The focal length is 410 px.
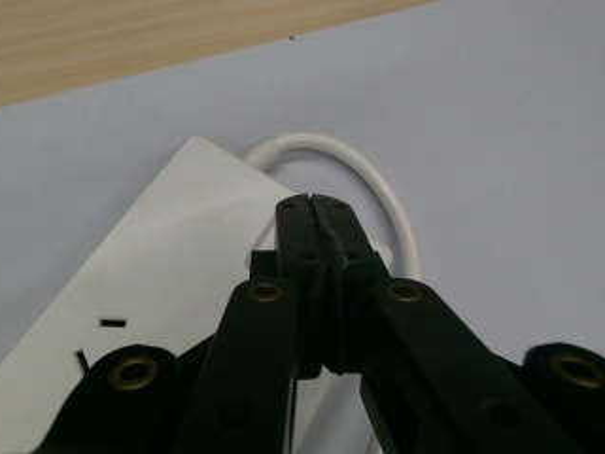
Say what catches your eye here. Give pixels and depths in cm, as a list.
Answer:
- white power strip (165, 246): 13.3 cm

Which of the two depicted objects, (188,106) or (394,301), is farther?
(188,106)

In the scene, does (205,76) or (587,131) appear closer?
(205,76)

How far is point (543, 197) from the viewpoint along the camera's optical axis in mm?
191

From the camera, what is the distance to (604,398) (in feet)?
0.187

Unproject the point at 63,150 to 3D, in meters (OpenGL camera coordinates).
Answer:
(-0.099, 0.032, -0.163)

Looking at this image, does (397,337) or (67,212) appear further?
(67,212)

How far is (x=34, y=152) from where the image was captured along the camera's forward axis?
161 millimetres

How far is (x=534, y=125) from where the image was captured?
0.675ft

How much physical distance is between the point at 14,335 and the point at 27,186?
0.189 ft

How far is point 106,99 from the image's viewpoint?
175 millimetres

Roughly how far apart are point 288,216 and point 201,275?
44 millimetres

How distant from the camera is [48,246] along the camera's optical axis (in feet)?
0.488

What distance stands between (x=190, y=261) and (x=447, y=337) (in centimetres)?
8.9

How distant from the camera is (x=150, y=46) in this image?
0.212 m

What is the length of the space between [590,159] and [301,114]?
141mm

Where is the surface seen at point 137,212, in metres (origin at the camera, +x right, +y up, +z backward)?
(-0.056, 0.005, -0.135)

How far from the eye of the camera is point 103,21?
0.213 m
